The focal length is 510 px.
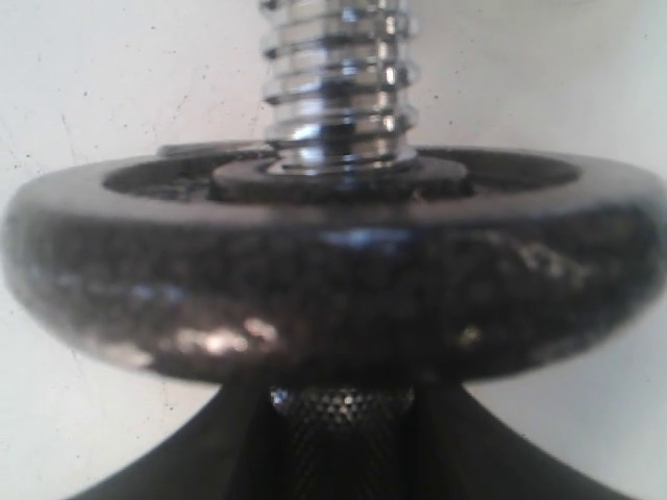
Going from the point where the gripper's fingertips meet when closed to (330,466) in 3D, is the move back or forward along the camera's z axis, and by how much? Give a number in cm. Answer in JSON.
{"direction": "back", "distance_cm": 4.1}

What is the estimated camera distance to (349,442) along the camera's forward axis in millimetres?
78

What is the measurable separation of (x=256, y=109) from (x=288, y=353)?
0.097 metres

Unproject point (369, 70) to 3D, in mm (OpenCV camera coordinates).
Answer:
(6, -26, 85)

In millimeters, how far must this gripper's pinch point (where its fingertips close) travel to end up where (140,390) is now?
68

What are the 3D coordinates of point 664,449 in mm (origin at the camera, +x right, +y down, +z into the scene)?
(111, 74, 173)

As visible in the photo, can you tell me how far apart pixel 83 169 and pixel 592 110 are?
0.152 meters

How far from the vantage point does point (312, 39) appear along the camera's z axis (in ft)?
0.275

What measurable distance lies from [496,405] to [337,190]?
0.118 meters

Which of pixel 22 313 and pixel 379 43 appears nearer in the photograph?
pixel 379 43

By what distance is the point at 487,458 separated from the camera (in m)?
0.067

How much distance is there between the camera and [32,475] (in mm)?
149

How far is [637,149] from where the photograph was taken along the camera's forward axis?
6.55 inches

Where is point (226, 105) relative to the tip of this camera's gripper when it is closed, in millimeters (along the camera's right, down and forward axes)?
(-31, -65, 23)

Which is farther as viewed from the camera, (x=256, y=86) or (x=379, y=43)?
(x=256, y=86)

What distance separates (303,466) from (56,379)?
4.05 inches

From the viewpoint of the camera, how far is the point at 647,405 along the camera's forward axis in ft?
0.571

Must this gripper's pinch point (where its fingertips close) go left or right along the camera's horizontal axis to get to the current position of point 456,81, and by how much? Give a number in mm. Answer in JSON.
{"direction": "right", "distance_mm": 37}

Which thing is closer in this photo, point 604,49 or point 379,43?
point 379,43

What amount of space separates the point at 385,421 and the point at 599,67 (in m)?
0.142

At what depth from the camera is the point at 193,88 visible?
0.463 ft

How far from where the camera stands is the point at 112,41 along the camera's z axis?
0.139 meters

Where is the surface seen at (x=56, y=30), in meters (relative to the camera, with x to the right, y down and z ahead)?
(-0.073, -0.052, 0.138)

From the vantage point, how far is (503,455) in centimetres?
6.8
